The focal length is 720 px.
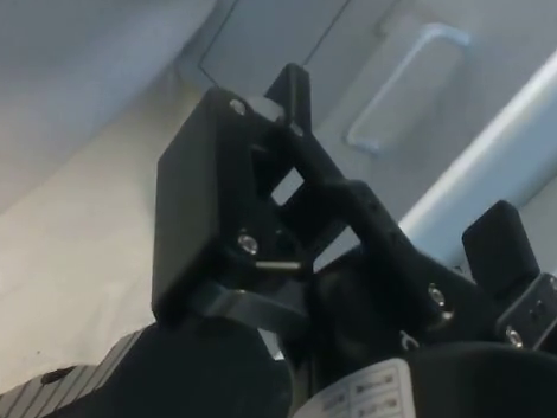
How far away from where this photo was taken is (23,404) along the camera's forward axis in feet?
3.31

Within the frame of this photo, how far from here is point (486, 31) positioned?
30.2 centimetres

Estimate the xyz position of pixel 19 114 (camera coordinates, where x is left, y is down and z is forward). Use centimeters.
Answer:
(18.2, -6.6, 52.0)

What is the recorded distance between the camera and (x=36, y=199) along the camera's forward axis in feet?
2.04

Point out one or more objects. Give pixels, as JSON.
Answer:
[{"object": "handle", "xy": [394, 75]}]

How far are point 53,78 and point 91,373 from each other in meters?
0.72

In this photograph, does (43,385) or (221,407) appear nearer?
(43,385)

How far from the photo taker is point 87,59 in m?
0.52

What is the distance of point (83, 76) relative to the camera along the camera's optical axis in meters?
0.53

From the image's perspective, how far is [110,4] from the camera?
0.51m

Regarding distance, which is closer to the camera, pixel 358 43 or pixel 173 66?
pixel 358 43

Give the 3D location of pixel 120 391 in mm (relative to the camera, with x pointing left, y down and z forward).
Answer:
(267, 308, 1211)

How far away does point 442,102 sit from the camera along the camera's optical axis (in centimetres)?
31.4

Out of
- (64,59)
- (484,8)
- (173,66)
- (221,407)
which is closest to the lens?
(484,8)

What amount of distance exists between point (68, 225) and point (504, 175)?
41.4cm

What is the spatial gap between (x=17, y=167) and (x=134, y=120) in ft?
0.39

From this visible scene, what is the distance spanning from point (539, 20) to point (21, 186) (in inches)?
16.18

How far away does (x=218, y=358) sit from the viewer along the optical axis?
1.30 meters
